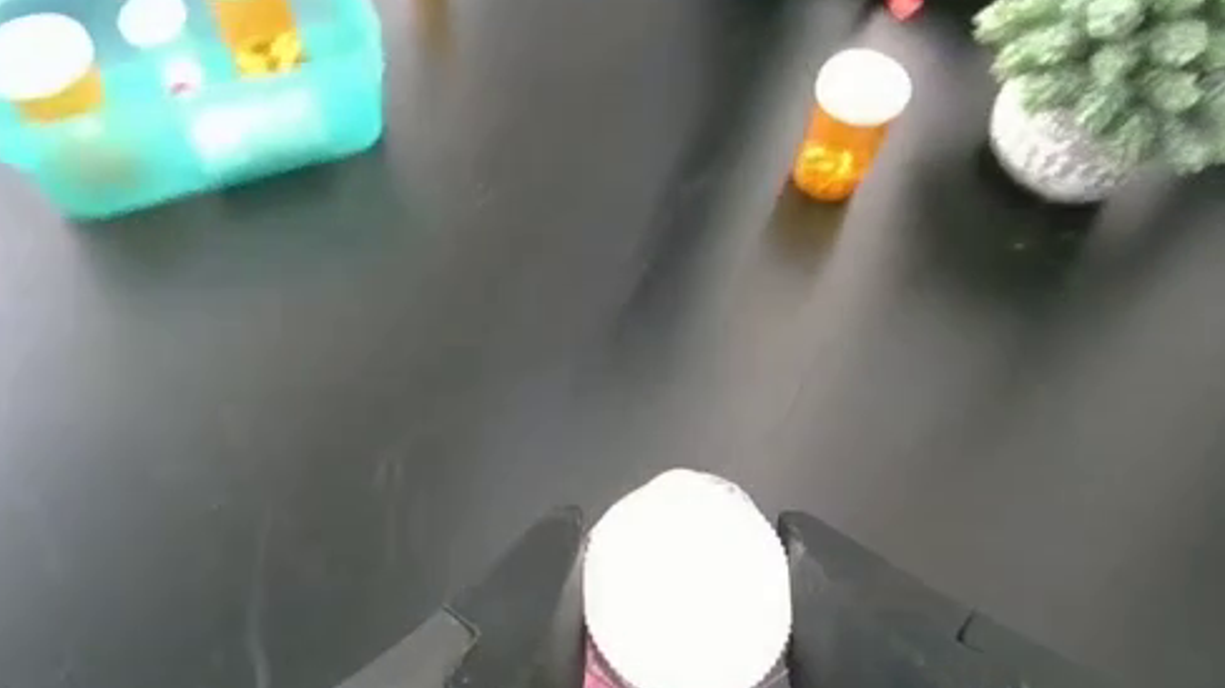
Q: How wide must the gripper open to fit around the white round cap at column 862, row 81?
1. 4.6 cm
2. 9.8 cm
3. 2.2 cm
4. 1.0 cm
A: 1.
